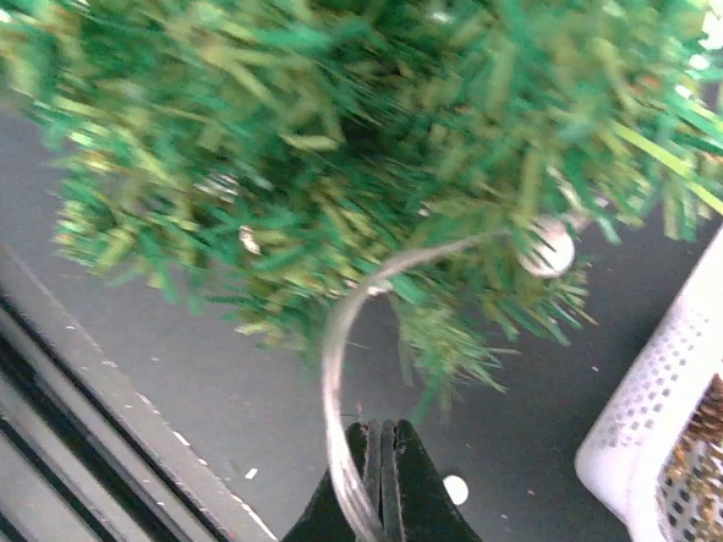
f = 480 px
Prompt: How far does the camera sit from pixel <622, 301>, in centimeters? Answer in JSON.
Response: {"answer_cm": 34.6}

Prompt: Under 40 cm from the camera, pixel <696, 411>? Answer in JSON.
Response: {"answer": true}

Prompt: Depth of pixel <690, 454> from the viewer, in centimeters? Answer in JSON.
Response: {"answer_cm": 30.9}

Prompt: Please tell me the depth of pixel <513, 433> as seen from the camera. I need it in centimeters. Answer in JSON.
Response: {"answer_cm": 30.8}

Prompt: which is nearer, pixel <683, 386> or pixel <461, 482>
Answer in JSON.
Response: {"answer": "pixel <683, 386>"}

Prompt: What's the range from the camera to pixel <50, 308>, in centimeters? Answer in JSON.
Response: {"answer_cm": 27.3}

Prompt: dist pixel <696, 411> to pixel <50, 308>, in centimeters? Answer in JSON.
Response: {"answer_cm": 39.6}

Prompt: Can you estimate how far pixel <513, 433> is from pixel <622, 301>, in centimeters? Answer in JSON.
Response: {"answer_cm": 13.0}

